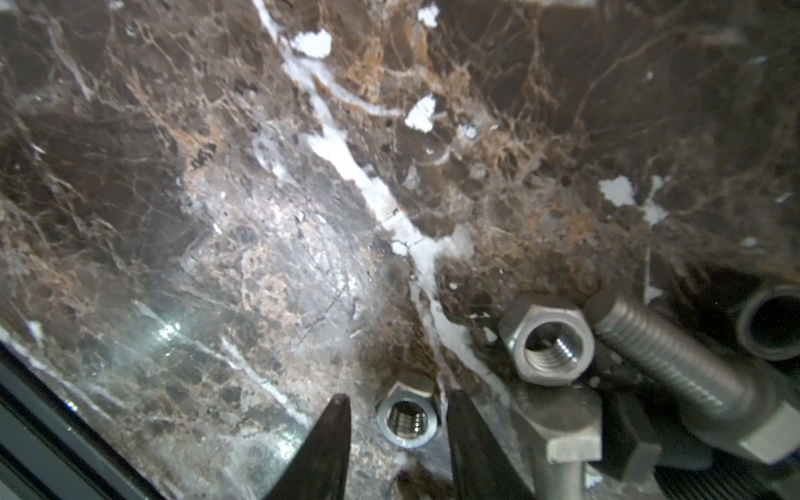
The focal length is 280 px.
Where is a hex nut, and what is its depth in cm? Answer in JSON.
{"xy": [548, 349], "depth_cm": 9.4}
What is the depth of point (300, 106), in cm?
9.1
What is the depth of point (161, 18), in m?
0.090
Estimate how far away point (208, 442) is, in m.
0.121
